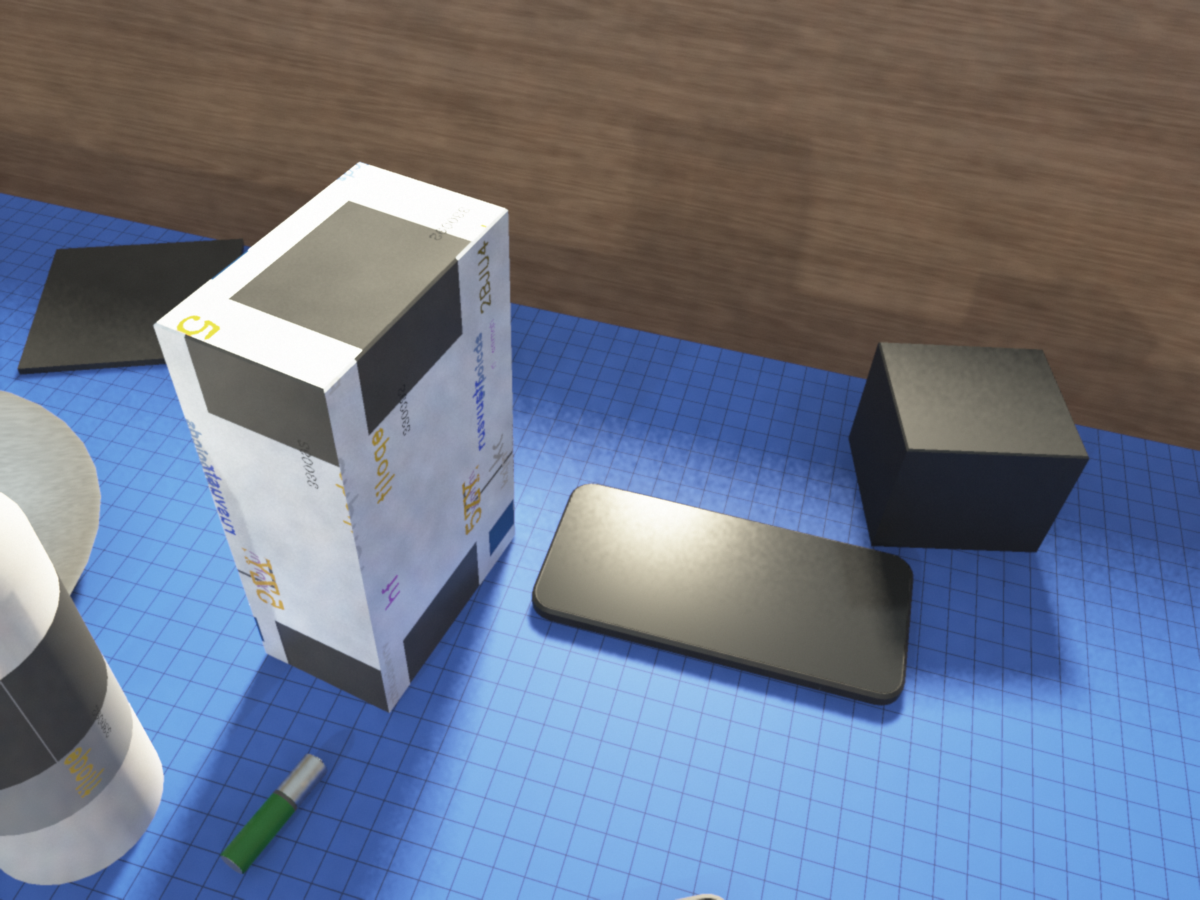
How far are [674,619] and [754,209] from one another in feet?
1.211

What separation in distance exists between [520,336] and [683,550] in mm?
171

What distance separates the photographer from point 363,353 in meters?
0.290

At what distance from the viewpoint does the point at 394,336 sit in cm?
30.2

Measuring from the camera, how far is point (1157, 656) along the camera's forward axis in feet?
1.431

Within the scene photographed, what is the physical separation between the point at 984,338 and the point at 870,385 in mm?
287

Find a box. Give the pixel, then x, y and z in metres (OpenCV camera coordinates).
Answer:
(357,422), at (-0.070, -0.008, 0.300)

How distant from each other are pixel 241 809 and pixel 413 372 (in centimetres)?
17.7

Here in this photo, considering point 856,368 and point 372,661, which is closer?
point 372,661

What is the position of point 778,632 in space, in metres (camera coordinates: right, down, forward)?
(0.074, 0.075, 0.426)

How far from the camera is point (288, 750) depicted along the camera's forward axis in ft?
1.278

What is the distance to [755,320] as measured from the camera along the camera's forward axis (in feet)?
2.521

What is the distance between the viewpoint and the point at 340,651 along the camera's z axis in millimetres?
384

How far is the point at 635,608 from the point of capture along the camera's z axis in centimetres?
43.1

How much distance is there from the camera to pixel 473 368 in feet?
1.183

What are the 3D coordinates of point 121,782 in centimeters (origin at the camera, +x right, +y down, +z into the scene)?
(-15.9, 11.0, 34.3)

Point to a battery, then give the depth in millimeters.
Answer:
(274, 813), 362 millimeters

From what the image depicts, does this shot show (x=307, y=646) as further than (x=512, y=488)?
No

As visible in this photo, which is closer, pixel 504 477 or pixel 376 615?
pixel 376 615
